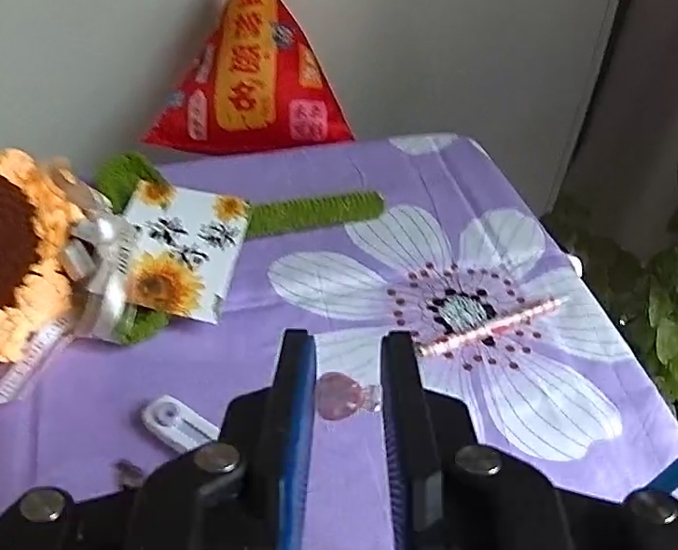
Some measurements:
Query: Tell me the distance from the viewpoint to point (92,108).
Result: 63.2 centimeters or so.
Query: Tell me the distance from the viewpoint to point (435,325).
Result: 39.4 centimeters or so.
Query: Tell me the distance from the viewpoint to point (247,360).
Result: 36.3 centimeters or so.
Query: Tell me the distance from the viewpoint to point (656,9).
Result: 71.9 centimeters or so.
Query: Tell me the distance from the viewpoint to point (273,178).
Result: 48.6 centimeters or so.
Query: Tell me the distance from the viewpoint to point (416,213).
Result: 47.1 centimeters or so.
